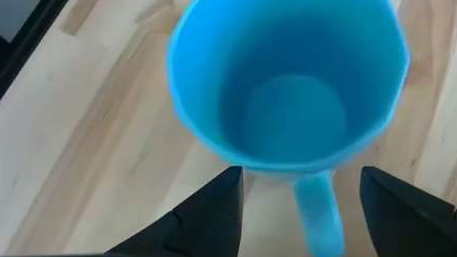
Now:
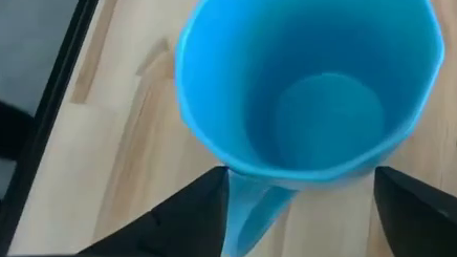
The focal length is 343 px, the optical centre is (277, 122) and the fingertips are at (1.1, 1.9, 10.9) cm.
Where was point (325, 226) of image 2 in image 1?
[282, 205]
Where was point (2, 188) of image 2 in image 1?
out of view
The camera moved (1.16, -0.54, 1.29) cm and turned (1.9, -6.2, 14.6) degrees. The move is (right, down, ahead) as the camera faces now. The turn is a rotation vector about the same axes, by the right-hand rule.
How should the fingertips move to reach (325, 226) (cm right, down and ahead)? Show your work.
Match in image 1: (282, 205)
Lens distortion: small
Without the rotation = (282, 205) rotated by (-1.9, 6.2, -14.6) degrees = (342, 209)
Disparity in x = 342 - 325 = 17 px
Pixels from centre = 342 - 277 = 65 px
Depth = (focal length * move right - pixels from centre * move ahead) / disparity = (343 * 1.16 - 65 * 1.29) / 17 = (397.88 - 83.85) / 17 = 314.03 / 17 = 18.5 cm
Right of the camera = (x - centre x) * depth / focal length = (325 - 277) * 18.5 / 343 = 2.6 cm
Down from the camera = (y - centre y) * depth / focal length = (226 - 122) * 18.5 / 343 = 5.6 cm
Offset = (right, down, depth) - fingertips = (2.6, 5.6, 18.5) - (1.1, 1.9, 10.9) = (1.5, 3.7, 7.6) cm
Would closing now pinch that exact spot? no
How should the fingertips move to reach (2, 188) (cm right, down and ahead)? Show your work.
Match in image 1: out of view, so can't triangulate
Depth ≈ 24.4 cm
Right of the camera ≈ -19.9 cm
Down from the camera ≈ 4.8 cm
Offset = (right, down, depth) - fingertips = (-19.9, 4.8, 24.4) - (1.1, 1.9, 10.9) = (-21.0, 2.9, 13.5) cm
Would closing now pinch that exact spot? no
